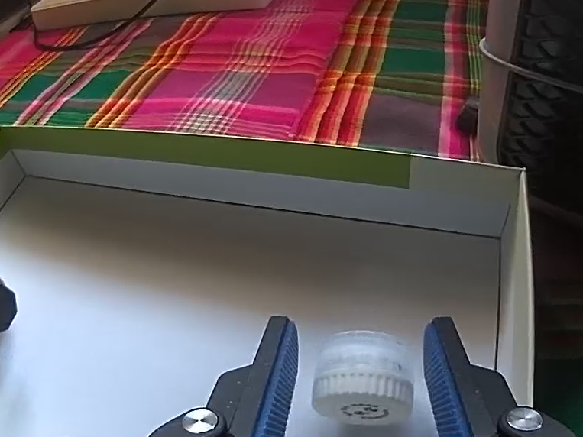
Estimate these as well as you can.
**Question:** From the camera's point of view, is the tray at (205, 152) or the white ribbed cap at (363, 380) farther away?
**Answer:** That's the tray.

**Question:** Could a parallel gripper set to 4 centimeters close around the white ribbed cap at (363, 380)?
**Answer:** Yes

**Question:** What's the as-the-crow-flies distance from the white ribbed cap at (363, 380) to the tray at (205, 152)?
**Answer:** Somewhere around 10.3 centimeters.

